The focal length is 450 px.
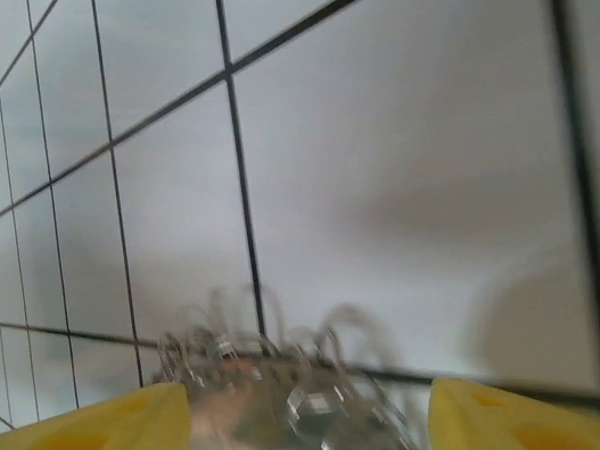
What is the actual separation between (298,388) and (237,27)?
0.118m

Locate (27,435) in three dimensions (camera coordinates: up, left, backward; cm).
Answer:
(-3.3, 4.2, -6.8)

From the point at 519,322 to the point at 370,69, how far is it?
0.230ft

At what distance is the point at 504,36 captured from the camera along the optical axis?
0.093 m

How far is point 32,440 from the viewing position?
2.63 inches

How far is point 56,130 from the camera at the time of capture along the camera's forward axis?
0.922ft

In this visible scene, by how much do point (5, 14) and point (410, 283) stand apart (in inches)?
15.10

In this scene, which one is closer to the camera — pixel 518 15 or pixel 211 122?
pixel 518 15

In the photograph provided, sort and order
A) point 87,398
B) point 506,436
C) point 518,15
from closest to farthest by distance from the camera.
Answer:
point 506,436, point 518,15, point 87,398

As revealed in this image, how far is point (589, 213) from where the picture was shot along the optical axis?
0.275ft

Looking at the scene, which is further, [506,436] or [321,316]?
[321,316]

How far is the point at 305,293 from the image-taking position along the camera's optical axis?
5.39 inches

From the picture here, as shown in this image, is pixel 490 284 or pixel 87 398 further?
pixel 87 398

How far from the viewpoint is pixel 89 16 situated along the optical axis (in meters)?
0.235

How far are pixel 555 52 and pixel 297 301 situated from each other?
0.092m

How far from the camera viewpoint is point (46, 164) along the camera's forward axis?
0.300m

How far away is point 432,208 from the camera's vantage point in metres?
0.106

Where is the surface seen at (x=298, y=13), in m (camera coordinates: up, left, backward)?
(0.062, 0.000, -0.132)

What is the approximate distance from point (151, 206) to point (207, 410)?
0.091m

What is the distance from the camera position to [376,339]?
0.119m

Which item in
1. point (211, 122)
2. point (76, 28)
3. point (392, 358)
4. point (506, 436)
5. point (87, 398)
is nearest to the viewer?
point (506, 436)

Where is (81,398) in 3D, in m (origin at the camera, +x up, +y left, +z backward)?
(-0.112, 0.141, -0.284)

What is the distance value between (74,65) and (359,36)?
200 millimetres
